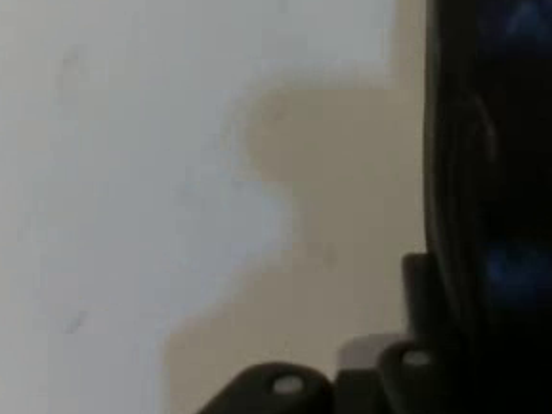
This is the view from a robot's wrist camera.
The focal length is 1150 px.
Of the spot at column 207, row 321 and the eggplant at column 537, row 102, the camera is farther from the spot at column 207, row 321.
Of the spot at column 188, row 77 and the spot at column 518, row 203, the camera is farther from the spot at column 188, row 77.
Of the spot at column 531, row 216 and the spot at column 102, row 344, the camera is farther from the spot at column 102, row 344.
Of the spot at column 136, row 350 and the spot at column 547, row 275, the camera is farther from the spot at column 136, row 350.
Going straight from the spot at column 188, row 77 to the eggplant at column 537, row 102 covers 139 mm.
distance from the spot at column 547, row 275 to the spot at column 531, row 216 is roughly 8 mm
